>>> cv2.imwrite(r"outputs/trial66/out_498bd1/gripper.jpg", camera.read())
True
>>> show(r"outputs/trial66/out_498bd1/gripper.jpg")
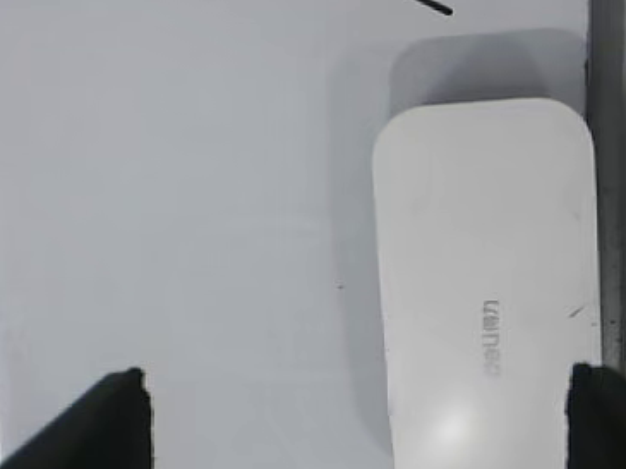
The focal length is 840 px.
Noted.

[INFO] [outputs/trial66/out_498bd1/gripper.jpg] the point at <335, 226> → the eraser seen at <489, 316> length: 2.4 in
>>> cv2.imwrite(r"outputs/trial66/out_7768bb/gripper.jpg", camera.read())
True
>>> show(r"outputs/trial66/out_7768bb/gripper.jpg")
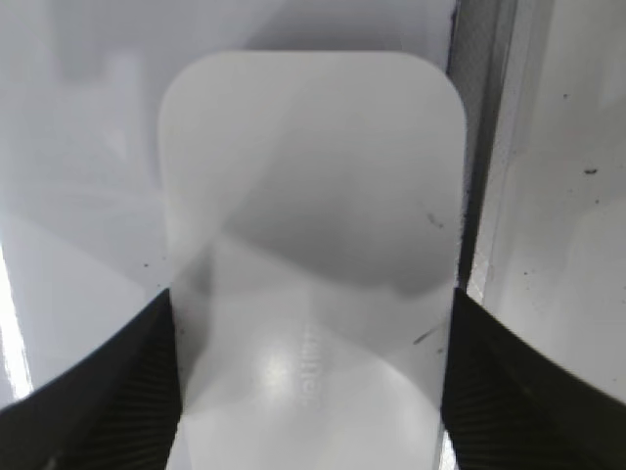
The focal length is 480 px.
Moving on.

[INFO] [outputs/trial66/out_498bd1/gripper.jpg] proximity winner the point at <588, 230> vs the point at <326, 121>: The point at <588, 230>
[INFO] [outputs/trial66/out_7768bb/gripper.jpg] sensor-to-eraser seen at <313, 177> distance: 3.8 in
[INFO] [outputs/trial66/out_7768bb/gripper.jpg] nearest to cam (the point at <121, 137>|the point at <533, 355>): The point at <533, 355>
